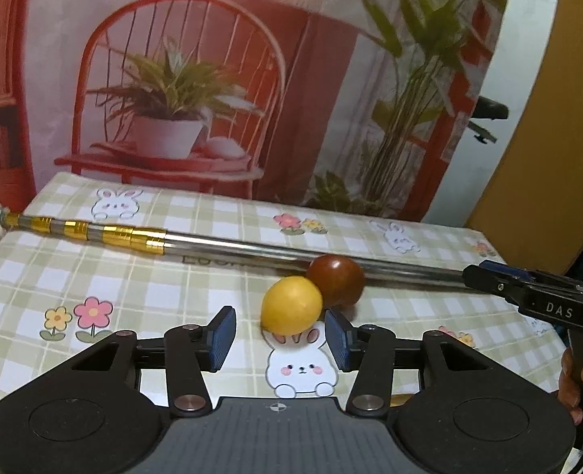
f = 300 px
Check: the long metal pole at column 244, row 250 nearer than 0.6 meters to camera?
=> Yes.
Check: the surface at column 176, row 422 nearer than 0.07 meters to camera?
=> Yes.
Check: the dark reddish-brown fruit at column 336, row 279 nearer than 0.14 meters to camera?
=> No.
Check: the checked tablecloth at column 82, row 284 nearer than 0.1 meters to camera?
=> No.
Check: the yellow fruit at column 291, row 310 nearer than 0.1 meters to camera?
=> No.
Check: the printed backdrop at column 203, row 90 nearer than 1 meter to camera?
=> Yes.
